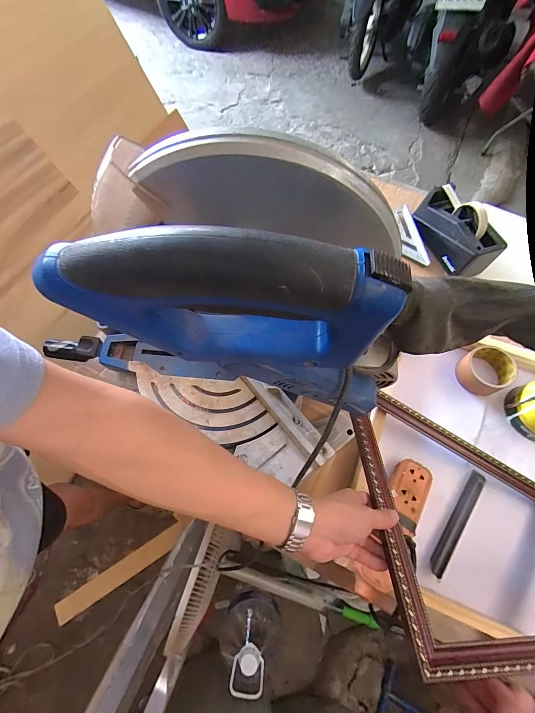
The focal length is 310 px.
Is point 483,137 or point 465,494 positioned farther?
point 483,137

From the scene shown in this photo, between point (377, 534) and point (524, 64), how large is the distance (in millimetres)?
2605

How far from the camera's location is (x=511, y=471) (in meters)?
0.506

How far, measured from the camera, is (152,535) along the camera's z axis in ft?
3.775

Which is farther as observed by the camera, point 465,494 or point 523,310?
point 465,494

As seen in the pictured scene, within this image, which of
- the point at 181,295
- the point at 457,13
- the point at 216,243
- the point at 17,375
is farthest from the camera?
the point at 457,13

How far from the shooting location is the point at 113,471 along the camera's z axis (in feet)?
0.873

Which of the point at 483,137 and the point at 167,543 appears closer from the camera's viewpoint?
the point at 167,543

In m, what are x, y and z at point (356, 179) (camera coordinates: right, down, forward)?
(0.060, -0.120, 0.212)

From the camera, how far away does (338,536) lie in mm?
330

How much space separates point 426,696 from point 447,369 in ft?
3.666

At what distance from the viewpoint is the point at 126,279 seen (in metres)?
0.157

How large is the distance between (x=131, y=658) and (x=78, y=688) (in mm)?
648

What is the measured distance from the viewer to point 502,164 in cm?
207.4

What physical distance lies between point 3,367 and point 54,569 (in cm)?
127.5

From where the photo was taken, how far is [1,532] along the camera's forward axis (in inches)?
13.19

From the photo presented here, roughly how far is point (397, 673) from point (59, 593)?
1.157 m

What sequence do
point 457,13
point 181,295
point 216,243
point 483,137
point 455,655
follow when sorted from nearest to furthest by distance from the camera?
point 216,243
point 181,295
point 455,655
point 457,13
point 483,137

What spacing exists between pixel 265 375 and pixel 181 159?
7.32 inches

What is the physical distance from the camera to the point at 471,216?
653mm

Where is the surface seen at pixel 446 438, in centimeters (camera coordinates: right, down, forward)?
(29.7, 13.6, 51.7)

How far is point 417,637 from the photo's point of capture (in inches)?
12.52

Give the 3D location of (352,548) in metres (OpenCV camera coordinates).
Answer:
(0.104, 0.235, 0.380)
